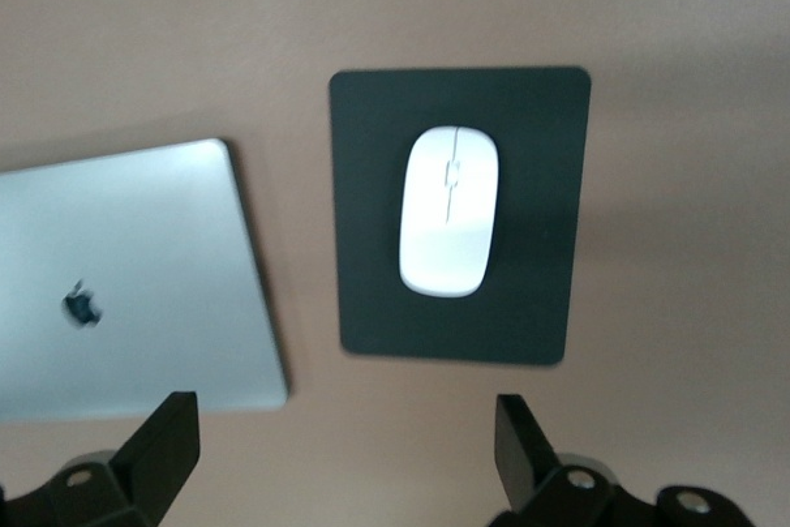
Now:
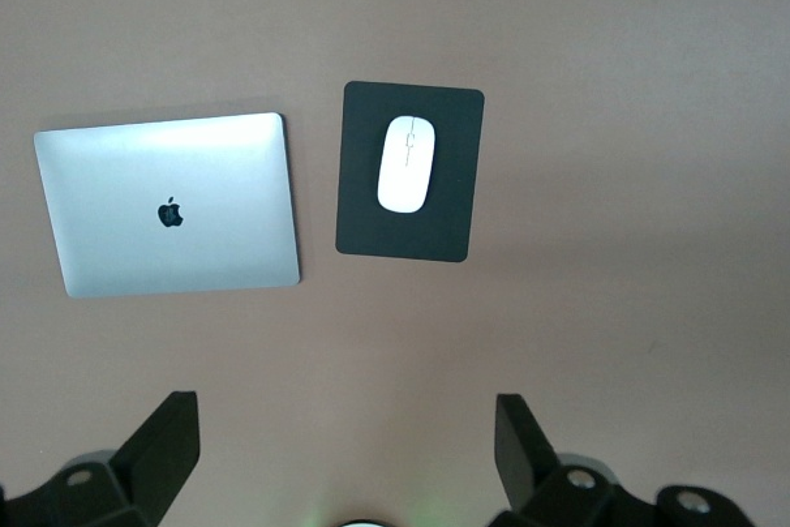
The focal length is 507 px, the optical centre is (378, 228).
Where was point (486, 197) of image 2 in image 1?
[597, 258]
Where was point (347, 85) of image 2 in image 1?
[333, 79]
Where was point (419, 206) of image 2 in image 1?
[475, 283]
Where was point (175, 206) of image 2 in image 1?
[86, 296]
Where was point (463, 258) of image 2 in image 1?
[558, 360]
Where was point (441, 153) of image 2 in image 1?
[511, 188]
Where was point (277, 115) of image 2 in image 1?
[219, 142]
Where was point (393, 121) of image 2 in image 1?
[419, 140]
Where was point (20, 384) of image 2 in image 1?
out of view
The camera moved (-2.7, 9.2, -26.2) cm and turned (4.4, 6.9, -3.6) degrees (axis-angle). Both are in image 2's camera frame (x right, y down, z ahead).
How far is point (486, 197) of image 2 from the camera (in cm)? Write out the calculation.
In image 1: (597, 258)
Lens distortion: small
Without the rotation = (597, 258) rotated by (-4.4, -6.9, 3.6) degrees = (526, 307)
Disparity in y = 307 - 197 = 110 px
Pixels from centre = 307 - 228 = 79 px
Depth = (focal length * move down - pixels from centre * move ahead) / disparity = (507 * 9.2 - 79 * (-26.2)) / 110 = (4664.4 - (-2069.8)) / 110 = 6734.2 / 110 = 61.2 cm
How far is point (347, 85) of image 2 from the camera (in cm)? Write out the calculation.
In image 1: (333, 79)
Lens distortion: small
Without the rotation = (333, 79) rotated by (-4.4, -6.9, 3.6) degrees = (280, 114)
Disparity in x = 280 - 347 = -67 px
Pixels from centre = 280 - 378 = -98 px
Depth = (focal length * move right - pixels from centre * move ahead) / disparity = (507 * (-2.7) - (-98) * (-26.2)) / (-67) = (-1368.9 - 2567.6) / (-67) = -3936.5 / (-67) = 58.8 cm
